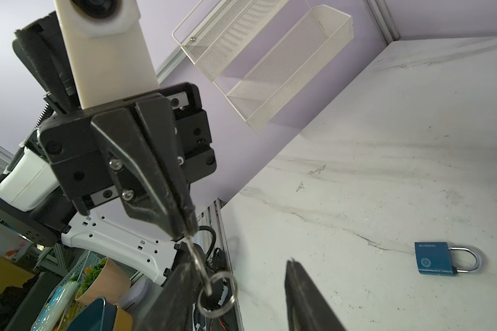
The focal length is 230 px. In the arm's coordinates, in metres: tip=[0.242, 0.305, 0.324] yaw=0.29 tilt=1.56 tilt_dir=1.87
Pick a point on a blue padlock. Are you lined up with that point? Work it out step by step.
Blue padlock: at (432, 252)
Where the gripper would land, going straight down: below the picture
Gap right in the picture: about 0.089 m
Gap up in the picture: about 0.138 m
Picture right, in the arm's axes = (cos(yaw), sin(yaw)) = (cos(0.29), sin(0.29)) = (0.958, 0.286)
Picture up, in the arm's axes = (-sin(yaw), cos(yaw)) = (-0.286, 0.958)
Move = gap right * picture right + gap up * picture up = 0.089 * (0.958, 0.286) + 0.138 * (-0.286, 0.958) = (0.046, 0.158) m
Goal = tip + move = (0.242, 0.305) + (0.046, 0.158) = (0.288, 0.463) m
Distance to move = sqrt(0.046^2 + 0.158^2) = 0.165 m
Lined up (within 0.02 m)? 0.165 >= 0.02, so no
